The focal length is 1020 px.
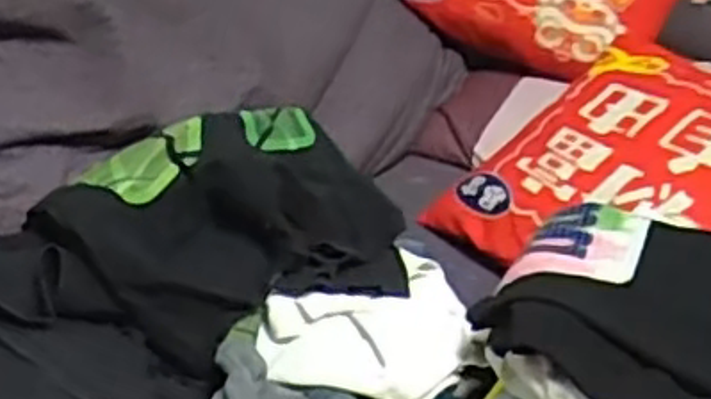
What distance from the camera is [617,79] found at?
44.92 inches

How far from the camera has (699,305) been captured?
31.10 inches

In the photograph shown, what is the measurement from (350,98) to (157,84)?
0.339 m

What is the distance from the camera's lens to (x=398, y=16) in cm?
126.6

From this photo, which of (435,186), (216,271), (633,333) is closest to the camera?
(633,333)

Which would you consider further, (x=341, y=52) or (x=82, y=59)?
(x=341, y=52)

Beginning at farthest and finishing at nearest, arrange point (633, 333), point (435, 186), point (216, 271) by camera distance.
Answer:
point (435, 186) → point (216, 271) → point (633, 333)

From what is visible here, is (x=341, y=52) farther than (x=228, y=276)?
Yes

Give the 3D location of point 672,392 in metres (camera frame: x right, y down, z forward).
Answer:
(0.213, 0.130, 0.709)

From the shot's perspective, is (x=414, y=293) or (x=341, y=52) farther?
(x=341, y=52)

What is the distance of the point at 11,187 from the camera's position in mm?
847

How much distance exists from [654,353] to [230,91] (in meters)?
0.471

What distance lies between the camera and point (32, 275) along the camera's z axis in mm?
747

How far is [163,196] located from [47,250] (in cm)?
9.8

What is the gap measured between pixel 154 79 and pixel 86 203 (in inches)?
8.05

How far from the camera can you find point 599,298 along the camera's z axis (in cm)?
77.5

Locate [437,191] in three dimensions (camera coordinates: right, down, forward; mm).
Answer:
(97, -10, 1225)

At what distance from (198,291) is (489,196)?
0.386 m

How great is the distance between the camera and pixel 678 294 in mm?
798

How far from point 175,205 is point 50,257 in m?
0.106

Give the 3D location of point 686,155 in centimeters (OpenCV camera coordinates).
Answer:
(32.2, -4.3, 101.7)

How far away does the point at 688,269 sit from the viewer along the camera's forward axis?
82.7 cm

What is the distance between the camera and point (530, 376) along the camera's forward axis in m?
0.748
